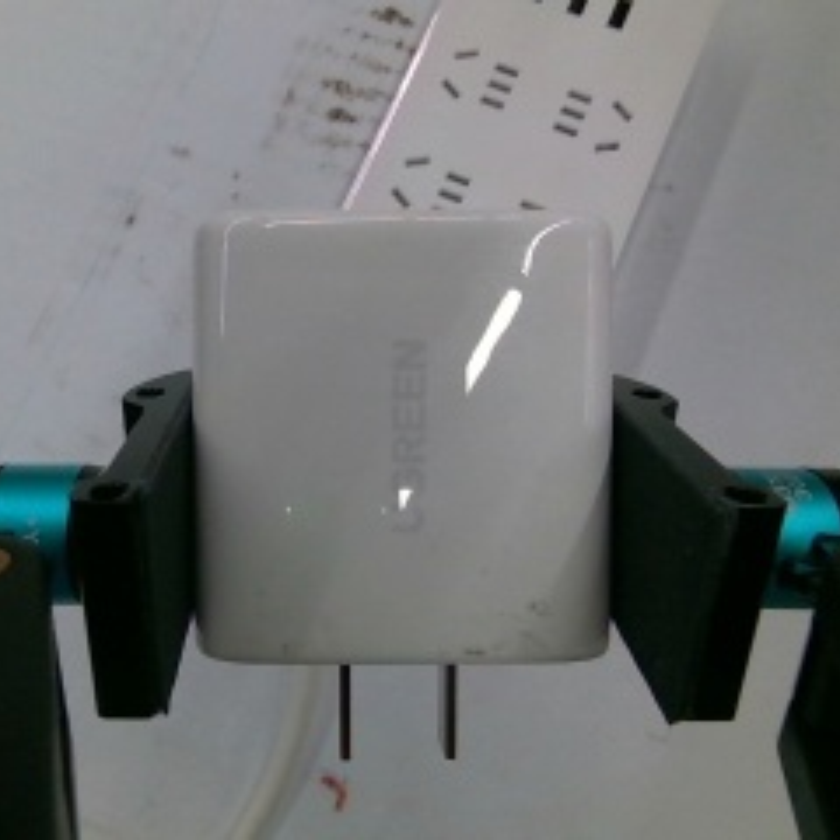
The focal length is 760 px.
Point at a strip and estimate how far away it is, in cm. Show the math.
Pixel: (558, 89)
Endpoints: (399, 82), (671, 128)
Size in pixels = sqrt((671 - 399)^2 + (128 - 82)^2) = 276 px
True size ≈ 8.9 cm
Depth = focal length * true size / size in pixels = 760 * 8.9 / 276 = 24.5 cm
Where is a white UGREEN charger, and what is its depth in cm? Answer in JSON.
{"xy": [397, 435], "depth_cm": 8.6}
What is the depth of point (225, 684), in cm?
24.6
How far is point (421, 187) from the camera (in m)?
0.243
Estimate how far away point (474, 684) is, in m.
0.241
